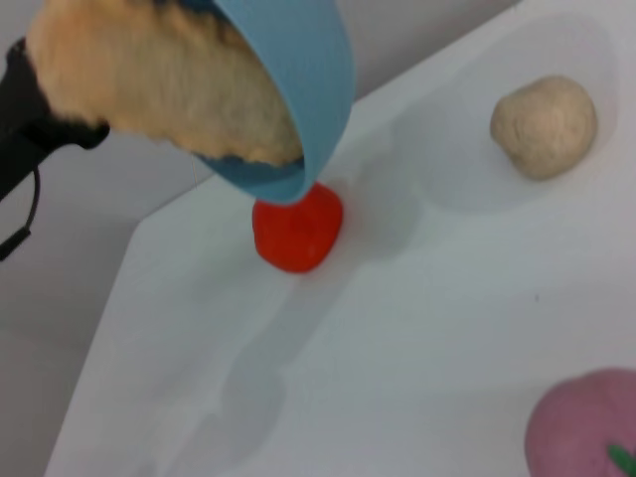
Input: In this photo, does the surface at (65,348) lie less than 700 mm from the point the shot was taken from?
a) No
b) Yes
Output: a)
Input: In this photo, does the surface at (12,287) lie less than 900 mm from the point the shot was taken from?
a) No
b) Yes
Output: a)
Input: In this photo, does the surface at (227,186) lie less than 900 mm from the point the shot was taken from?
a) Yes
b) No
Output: a)
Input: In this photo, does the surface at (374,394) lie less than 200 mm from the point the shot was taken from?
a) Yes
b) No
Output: b)
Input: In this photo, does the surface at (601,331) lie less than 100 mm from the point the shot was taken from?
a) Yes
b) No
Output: b)
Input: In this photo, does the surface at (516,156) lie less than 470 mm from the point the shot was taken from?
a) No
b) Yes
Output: b)
